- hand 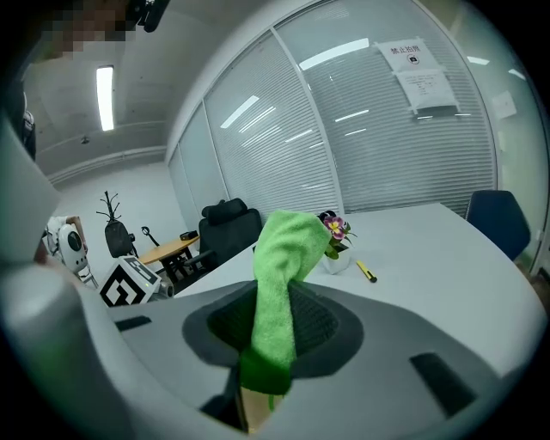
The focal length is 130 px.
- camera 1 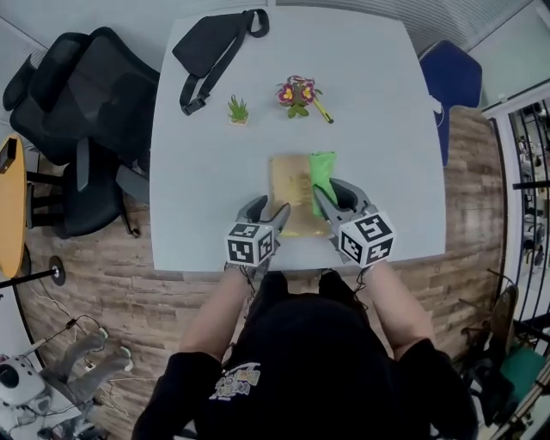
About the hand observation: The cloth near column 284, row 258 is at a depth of 107 mm.
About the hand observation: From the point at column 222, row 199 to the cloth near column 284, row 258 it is 1369 mm.
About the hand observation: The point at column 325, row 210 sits 826 mm from the camera.
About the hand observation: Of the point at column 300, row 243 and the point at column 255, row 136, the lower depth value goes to the point at column 300, row 243.
